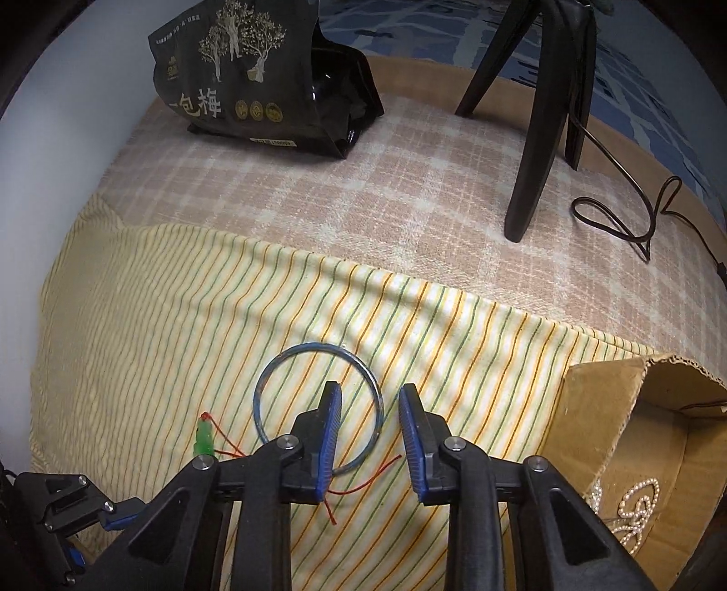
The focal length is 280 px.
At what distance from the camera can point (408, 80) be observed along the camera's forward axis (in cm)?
20.1

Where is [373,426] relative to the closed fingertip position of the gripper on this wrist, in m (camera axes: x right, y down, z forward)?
(0.003, 0.018, 0.003)

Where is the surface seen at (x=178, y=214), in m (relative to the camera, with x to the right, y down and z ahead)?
(-0.159, -0.086, 0.187)

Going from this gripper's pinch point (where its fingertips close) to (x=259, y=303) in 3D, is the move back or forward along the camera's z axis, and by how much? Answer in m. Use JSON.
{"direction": "forward", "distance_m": 0.026}

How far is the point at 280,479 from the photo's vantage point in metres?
0.063

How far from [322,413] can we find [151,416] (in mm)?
152

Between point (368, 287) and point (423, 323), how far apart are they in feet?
0.113

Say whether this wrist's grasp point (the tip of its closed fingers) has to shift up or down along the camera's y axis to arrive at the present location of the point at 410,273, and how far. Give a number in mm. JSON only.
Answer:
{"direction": "up", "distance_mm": 59}

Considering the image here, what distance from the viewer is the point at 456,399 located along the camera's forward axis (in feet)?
0.423

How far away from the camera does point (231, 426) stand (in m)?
0.141

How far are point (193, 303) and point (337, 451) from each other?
0.131 meters

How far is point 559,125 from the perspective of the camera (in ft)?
0.300

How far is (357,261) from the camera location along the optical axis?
154mm

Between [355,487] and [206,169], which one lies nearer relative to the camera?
[355,487]

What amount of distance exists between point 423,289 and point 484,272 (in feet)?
0.129

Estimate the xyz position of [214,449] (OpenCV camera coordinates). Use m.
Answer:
(-0.092, 0.081, 0.138)

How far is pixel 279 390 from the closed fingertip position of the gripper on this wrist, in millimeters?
50

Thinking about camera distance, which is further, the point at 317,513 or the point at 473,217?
the point at 473,217

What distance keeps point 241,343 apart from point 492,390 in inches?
5.52

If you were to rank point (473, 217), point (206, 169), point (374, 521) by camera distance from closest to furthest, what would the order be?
1. point (374, 521)
2. point (473, 217)
3. point (206, 169)

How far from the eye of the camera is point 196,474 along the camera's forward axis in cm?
5.9

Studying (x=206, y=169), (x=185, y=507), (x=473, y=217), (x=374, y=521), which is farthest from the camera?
(x=206, y=169)

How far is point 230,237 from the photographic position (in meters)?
0.168

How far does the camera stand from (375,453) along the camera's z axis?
0.421ft

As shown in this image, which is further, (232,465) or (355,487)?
(355,487)

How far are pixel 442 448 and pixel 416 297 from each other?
0.271 feet

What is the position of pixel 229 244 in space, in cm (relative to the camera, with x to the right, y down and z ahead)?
(-9.1, -4.8, 16.7)
